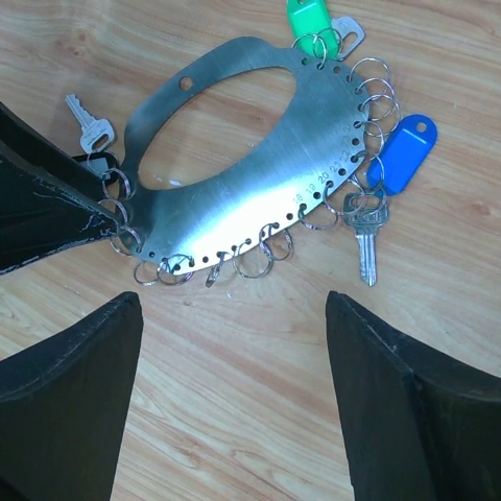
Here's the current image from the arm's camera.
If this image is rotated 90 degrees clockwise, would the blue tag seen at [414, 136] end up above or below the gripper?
below

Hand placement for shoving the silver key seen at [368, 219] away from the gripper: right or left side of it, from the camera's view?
left

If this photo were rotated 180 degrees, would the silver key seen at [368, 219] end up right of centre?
no

